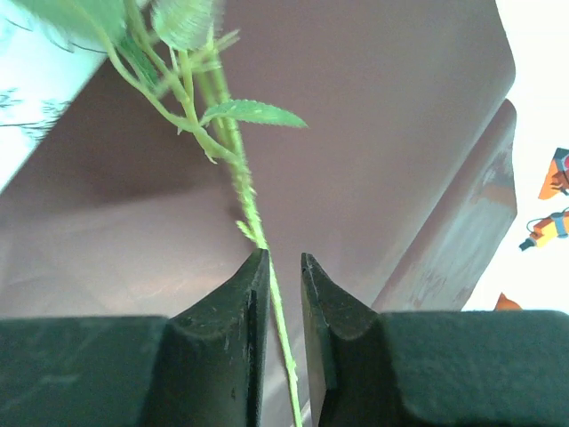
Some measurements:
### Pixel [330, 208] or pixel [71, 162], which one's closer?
pixel [71, 162]

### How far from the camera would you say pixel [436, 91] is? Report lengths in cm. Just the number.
25

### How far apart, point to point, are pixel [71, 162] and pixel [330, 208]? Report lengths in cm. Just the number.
15

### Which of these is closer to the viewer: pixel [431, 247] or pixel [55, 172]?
pixel [55, 172]

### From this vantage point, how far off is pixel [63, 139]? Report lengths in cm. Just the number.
11

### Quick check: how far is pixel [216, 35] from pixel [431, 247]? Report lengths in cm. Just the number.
30

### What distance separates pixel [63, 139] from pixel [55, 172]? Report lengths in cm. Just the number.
1

